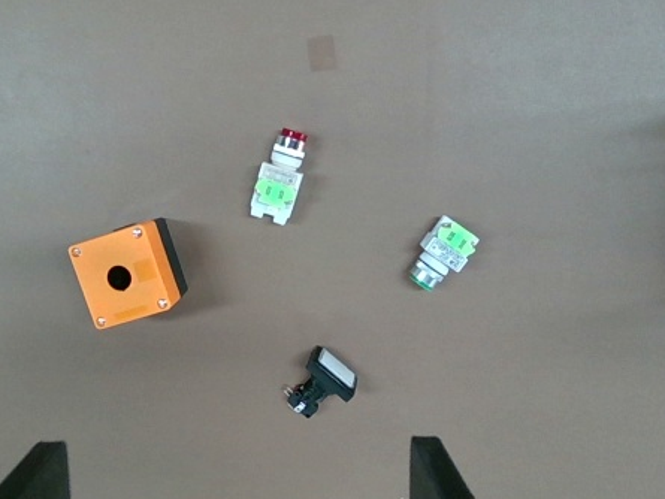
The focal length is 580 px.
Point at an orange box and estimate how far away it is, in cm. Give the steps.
Position in the image: (127, 268)
Endpoints: (82, 289), (177, 258)
Apparent span = sqrt((177 - 82)^2 + (289 - 258)^2) = 100 px
Real span ≈ 8.7 cm
Depth = focal length * real span / apparent span = 580 * 8.7 / 100 = 50.5 cm
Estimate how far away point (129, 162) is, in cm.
54.1
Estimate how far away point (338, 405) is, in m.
0.559
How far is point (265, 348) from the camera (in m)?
0.556
